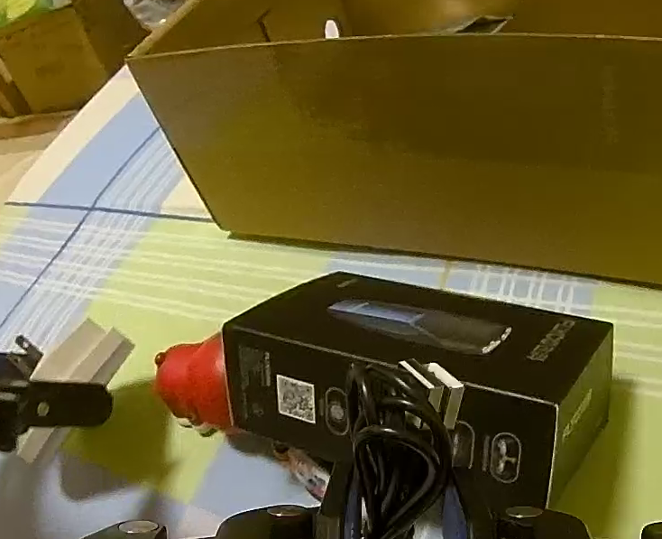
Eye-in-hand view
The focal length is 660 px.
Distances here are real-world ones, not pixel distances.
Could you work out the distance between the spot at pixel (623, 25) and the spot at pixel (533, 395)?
about 32 cm
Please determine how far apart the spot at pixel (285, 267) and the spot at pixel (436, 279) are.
about 9 cm
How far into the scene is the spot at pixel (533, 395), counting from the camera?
about 18 cm
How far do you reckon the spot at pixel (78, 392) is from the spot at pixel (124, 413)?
about 8 cm
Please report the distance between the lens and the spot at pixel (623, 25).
about 40 cm
